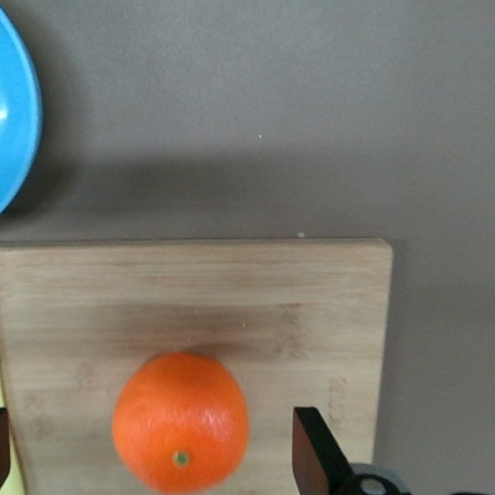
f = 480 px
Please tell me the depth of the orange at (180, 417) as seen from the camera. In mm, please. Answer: Around 238 mm.
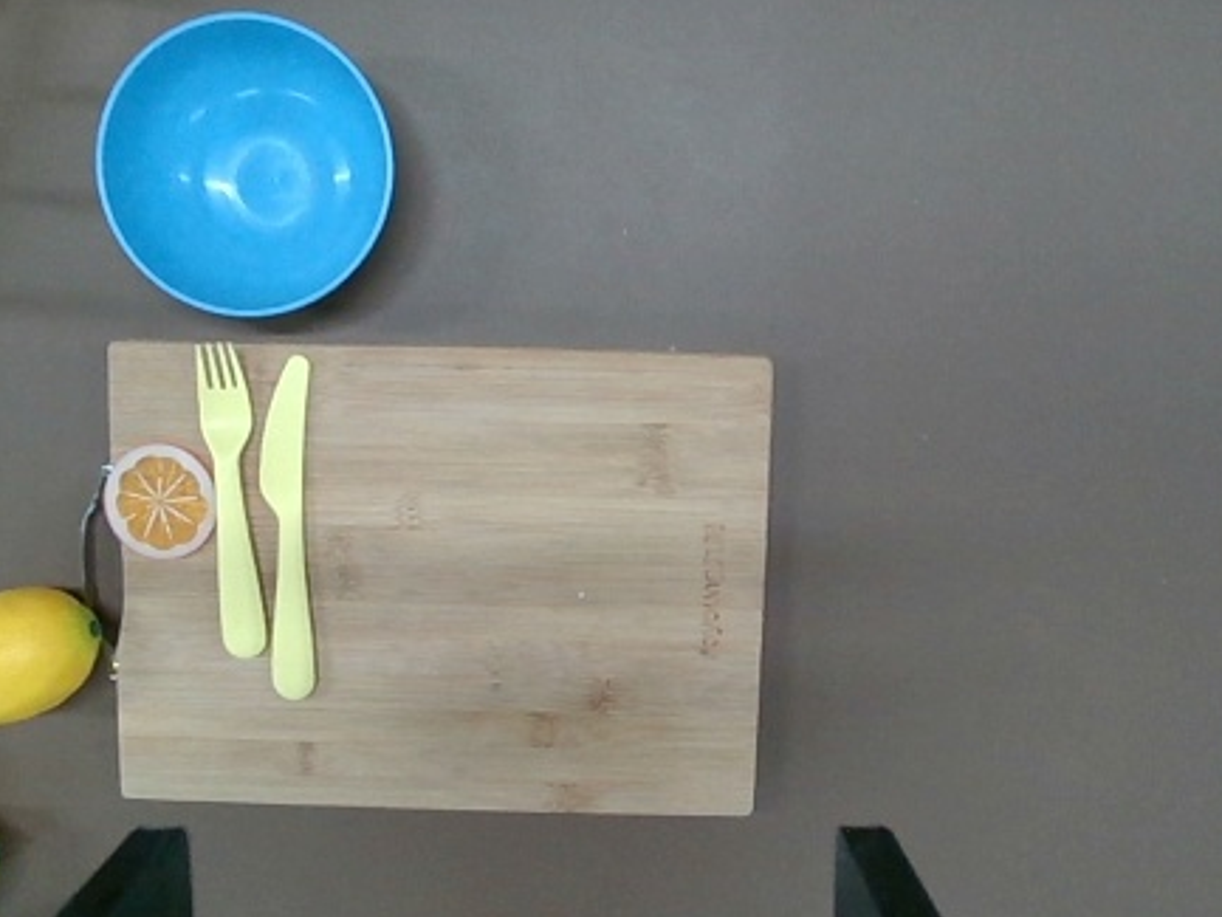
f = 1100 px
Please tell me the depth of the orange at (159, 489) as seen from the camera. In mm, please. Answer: Around 542 mm.
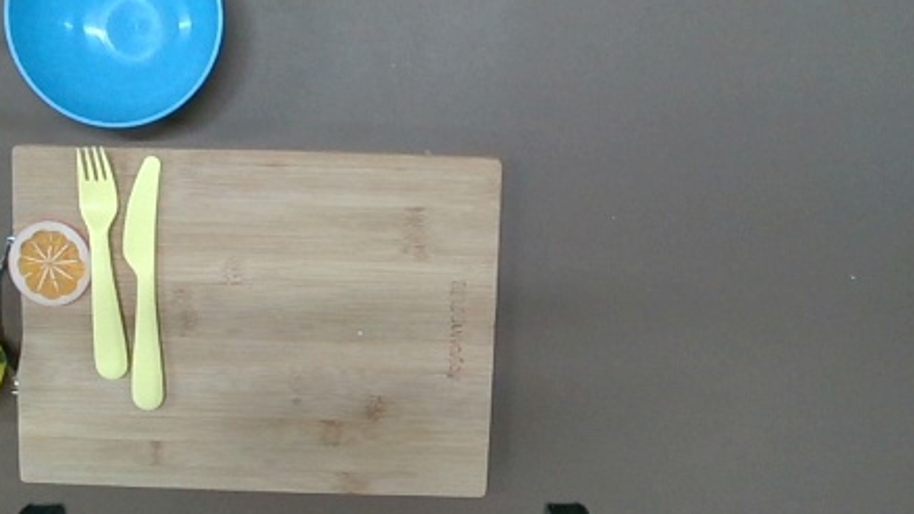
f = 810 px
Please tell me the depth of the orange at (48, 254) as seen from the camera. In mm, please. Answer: Around 543 mm.
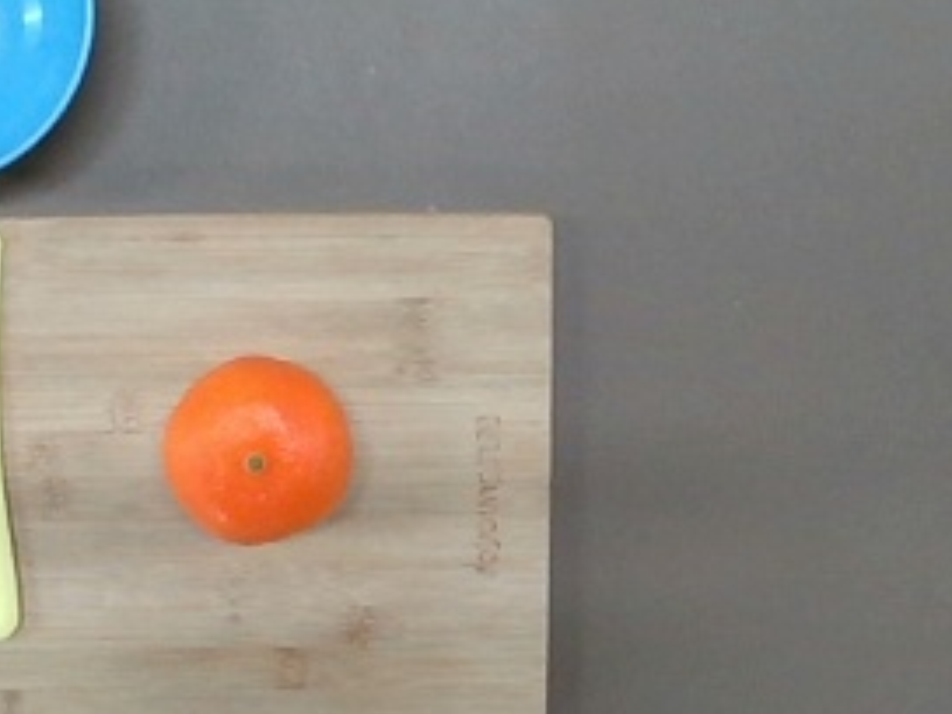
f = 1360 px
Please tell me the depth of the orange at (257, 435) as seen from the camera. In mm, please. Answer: Around 512 mm.
